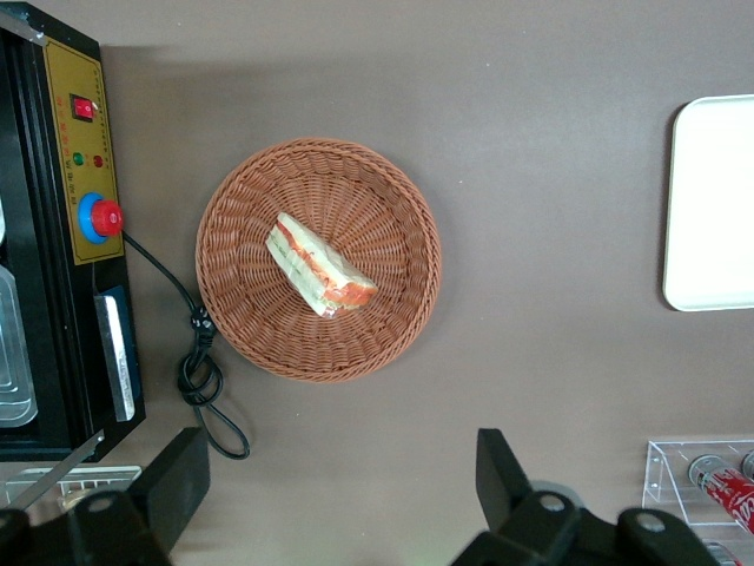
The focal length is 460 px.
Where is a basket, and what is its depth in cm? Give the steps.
Location: (389, 189)
Edges: (196, 260), (441, 260)
Size in pixels = 441 - 196 = 245 px
Real size ≈ 29.2 cm
Distance = focal length * real size / size in pixels = 460 * 29.2 / 245 = 54.8 cm
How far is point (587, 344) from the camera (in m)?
0.62
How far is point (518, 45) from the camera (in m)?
0.55
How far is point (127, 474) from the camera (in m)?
0.66
